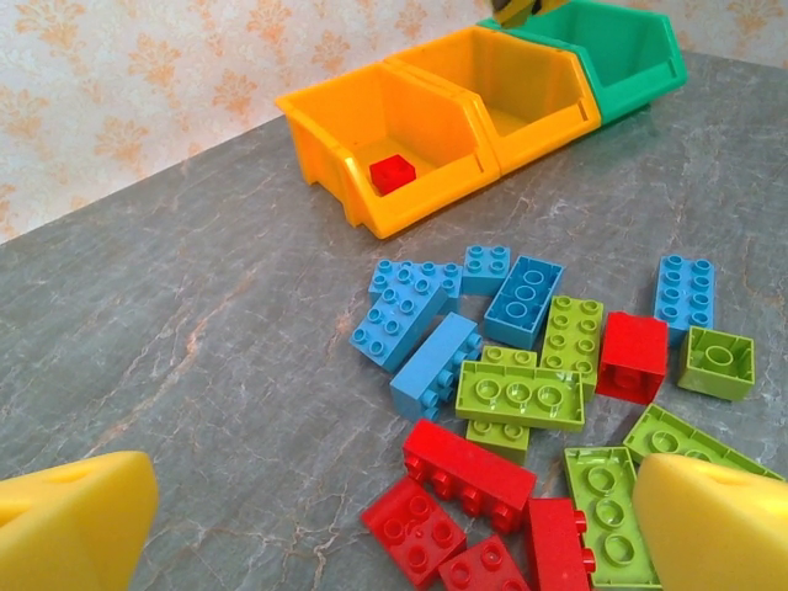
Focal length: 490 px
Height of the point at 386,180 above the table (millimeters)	23
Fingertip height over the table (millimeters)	167
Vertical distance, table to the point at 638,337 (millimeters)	31
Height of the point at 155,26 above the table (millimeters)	127
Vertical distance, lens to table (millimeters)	258
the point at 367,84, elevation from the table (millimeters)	65
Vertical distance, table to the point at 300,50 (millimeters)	52
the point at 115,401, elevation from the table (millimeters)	0
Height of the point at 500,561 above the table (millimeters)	23
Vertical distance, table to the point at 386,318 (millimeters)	28
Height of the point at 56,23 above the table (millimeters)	154
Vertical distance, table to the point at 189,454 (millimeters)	0
